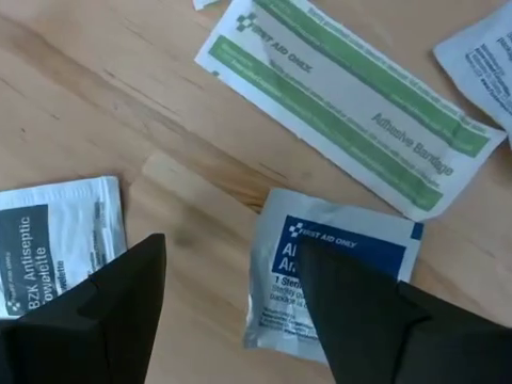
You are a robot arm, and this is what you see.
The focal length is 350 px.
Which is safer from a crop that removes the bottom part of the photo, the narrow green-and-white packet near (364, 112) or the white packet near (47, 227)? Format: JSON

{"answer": "the narrow green-and-white packet"}

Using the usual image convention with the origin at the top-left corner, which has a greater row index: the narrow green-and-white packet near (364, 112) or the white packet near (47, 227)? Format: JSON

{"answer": "the white packet"}

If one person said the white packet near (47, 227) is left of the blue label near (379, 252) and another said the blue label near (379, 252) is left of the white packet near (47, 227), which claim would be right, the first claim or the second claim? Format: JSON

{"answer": "the first claim"}

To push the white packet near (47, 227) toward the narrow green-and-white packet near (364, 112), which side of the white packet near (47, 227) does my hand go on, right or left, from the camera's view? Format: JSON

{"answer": "left"}

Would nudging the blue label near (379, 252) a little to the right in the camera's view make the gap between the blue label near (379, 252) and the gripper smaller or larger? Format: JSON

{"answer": "larger"}

